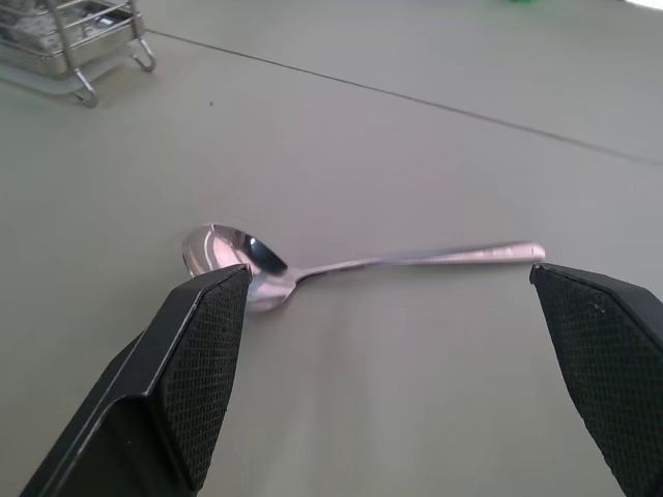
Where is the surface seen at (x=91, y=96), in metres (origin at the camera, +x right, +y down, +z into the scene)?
(-0.144, -0.093, 0.248)

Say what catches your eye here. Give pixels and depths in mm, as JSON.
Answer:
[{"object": "spoon", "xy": [351, 262], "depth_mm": 186}]

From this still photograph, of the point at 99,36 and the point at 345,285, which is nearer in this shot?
the point at 345,285

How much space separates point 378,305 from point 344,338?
2.2 cm

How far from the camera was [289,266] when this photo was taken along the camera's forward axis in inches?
7.06

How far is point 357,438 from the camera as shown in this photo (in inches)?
5.37

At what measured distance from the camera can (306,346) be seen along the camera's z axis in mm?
157

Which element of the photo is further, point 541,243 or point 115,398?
point 541,243

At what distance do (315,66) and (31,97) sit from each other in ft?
0.631

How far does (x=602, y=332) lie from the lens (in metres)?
0.074

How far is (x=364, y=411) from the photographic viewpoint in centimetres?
14.3

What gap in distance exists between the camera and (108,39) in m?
0.262

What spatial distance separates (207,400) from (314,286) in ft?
0.349

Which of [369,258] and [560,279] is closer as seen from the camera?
[560,279]

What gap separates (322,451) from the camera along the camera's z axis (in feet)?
0.430

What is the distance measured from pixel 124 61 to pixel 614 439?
1.107ft

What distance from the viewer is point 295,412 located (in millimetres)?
138

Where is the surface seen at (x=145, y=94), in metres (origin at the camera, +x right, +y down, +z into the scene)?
(-0.117, -0.100, 0.264)
